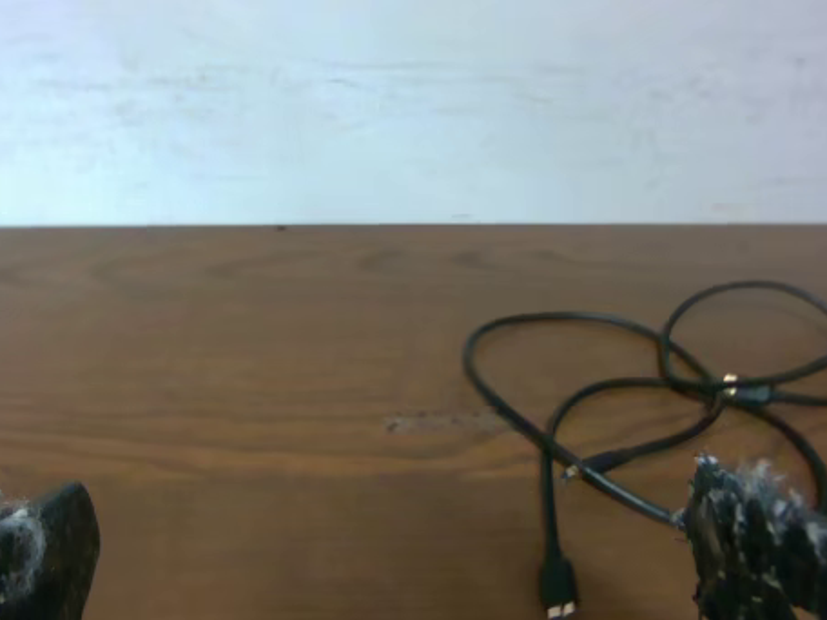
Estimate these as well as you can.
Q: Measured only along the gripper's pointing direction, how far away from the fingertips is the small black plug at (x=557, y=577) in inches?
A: 4.9
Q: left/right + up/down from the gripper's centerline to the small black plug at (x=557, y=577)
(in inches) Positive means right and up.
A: [3.3, -5.7]
